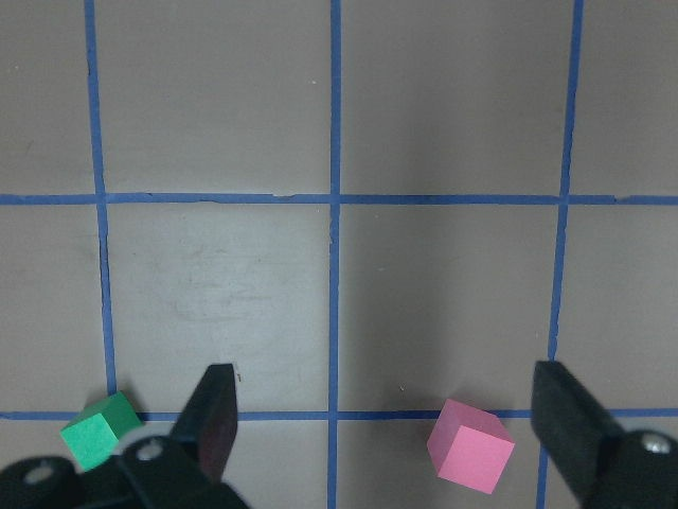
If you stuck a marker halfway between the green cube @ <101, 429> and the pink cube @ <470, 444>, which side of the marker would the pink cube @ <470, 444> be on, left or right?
Right.
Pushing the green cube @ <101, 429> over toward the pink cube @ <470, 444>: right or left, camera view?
Right.
